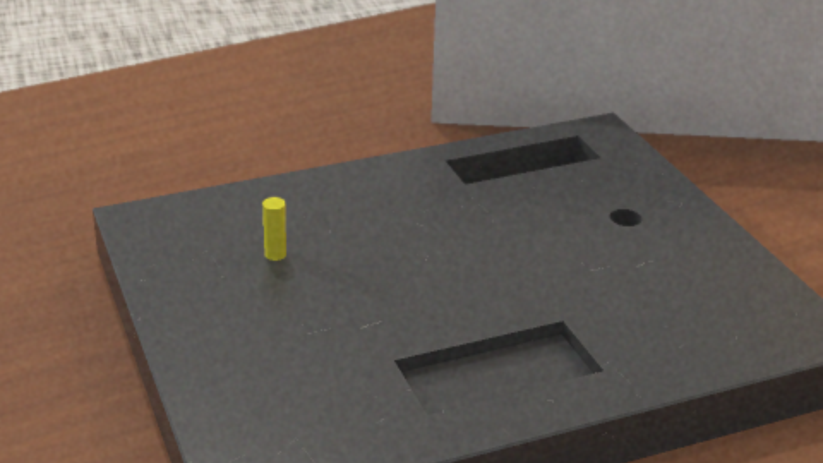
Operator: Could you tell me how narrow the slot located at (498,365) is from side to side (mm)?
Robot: 19
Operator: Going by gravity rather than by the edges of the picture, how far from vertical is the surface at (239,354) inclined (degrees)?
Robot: 90
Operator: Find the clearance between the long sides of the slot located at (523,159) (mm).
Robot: 14
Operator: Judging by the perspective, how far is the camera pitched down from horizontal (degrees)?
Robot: 34
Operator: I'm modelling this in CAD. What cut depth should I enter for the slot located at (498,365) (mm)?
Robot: 4
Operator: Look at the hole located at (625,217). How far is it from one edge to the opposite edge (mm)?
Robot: 8
